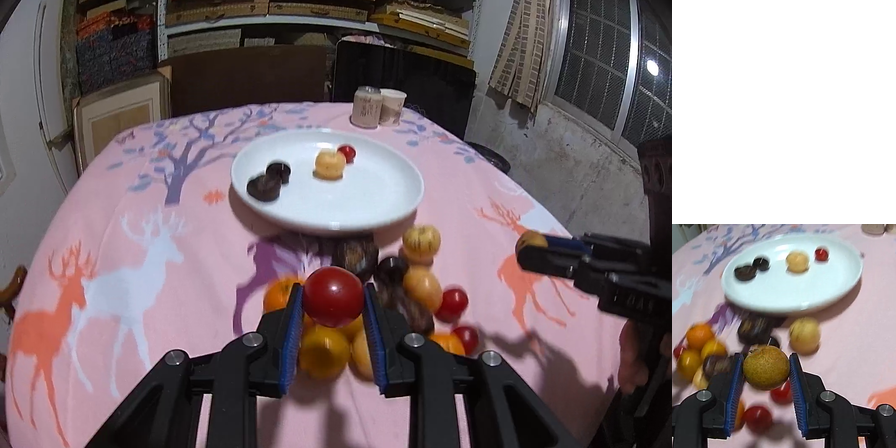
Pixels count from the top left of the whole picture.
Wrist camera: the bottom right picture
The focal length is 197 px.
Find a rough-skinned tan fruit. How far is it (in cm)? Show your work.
Pixel: (766, 368)
Endpoints: (745, 379), (787, 357)
Apparent size = sqrt((787 - 745)^2 + (379 - 357)^2) = 47 px
Actual size: about 2.8 cm
Distance = focal length * actual size / apparent size = 197 * 2.8 / 47 = 11.7 cm
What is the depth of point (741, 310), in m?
0.329
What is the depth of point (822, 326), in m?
0.268
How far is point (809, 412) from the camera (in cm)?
6.7
